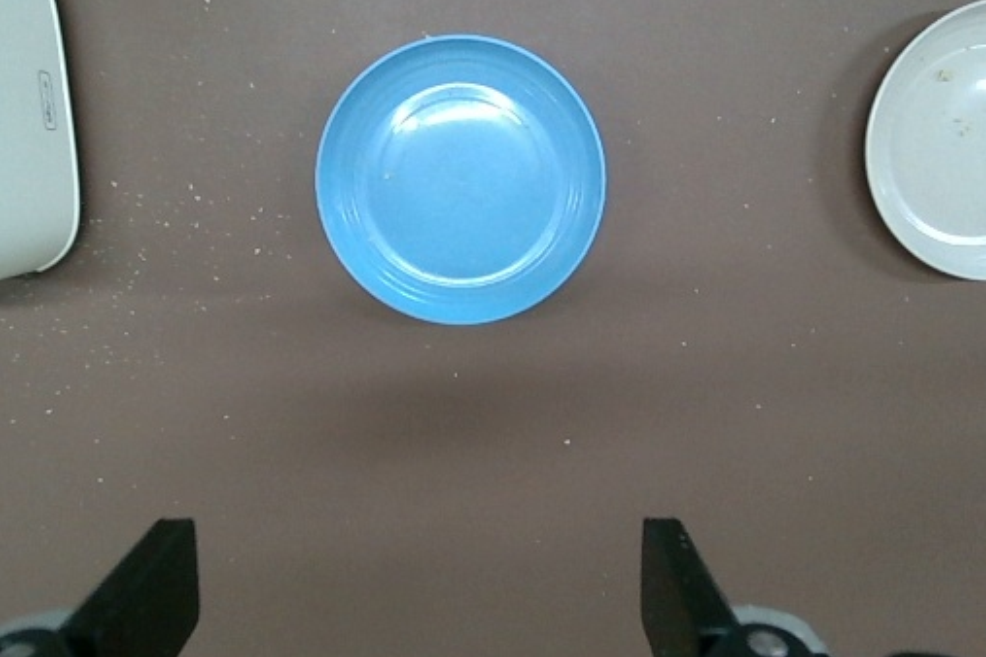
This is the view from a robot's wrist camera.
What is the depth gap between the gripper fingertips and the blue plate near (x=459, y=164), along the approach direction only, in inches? 14.9
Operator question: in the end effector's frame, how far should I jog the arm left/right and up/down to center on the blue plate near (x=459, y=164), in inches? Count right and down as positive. (0.1, -3.5)
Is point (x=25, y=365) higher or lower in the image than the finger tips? higher
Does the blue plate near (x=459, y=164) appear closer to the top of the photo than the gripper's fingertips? yes
